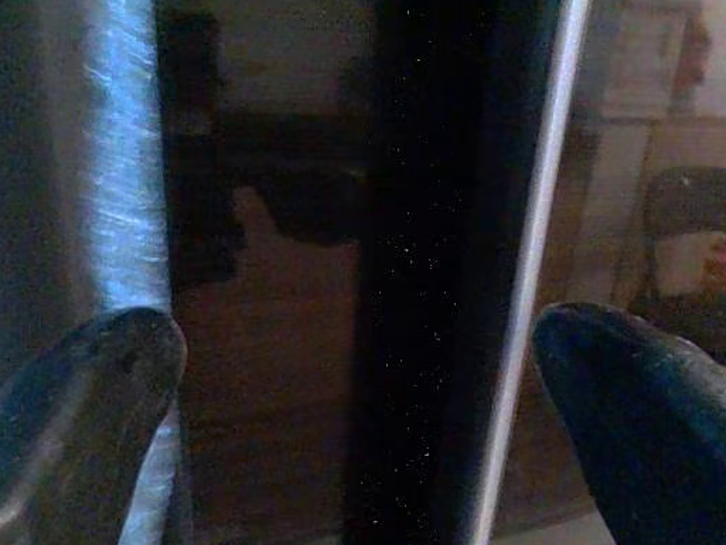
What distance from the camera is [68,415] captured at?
64 millimetres

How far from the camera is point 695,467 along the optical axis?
6.3 cm

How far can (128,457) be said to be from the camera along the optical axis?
0.077m

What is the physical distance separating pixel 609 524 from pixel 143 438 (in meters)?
0.068

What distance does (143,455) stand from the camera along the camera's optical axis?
0.274 ft

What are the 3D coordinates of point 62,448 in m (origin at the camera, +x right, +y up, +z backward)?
(-0.033, -0.019, -0.061)

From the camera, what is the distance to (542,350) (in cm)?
10.1

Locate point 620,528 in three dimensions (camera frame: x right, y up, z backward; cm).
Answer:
(3.5, -3.4, -7.8)

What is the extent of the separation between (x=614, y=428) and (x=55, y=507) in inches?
2.75

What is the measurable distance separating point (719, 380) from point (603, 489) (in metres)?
0.023

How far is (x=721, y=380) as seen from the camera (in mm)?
72

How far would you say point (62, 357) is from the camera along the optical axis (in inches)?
2.84

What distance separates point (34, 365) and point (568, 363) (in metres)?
0.077

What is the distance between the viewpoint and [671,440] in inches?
2.64

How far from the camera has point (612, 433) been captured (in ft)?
0.261

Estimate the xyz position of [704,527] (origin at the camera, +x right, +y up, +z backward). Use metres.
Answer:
(0.037, -0.028, -0.063)
